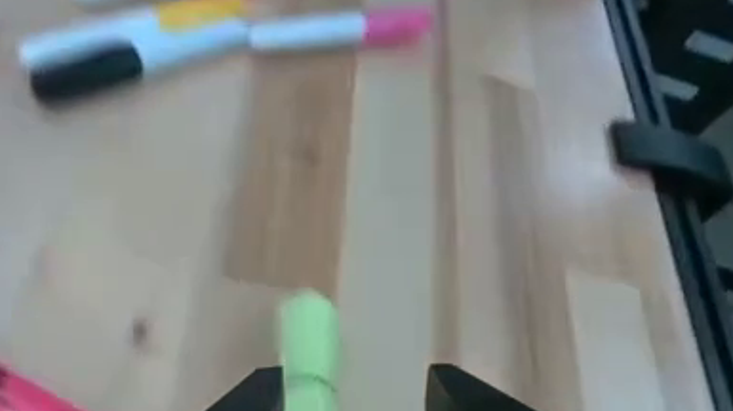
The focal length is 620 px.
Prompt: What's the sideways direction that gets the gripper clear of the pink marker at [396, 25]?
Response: left

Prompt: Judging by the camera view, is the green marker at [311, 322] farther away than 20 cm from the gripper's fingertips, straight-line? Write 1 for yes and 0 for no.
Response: 0

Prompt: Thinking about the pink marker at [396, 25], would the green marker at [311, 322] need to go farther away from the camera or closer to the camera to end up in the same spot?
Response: farther

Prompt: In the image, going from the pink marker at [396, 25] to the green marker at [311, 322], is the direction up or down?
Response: down

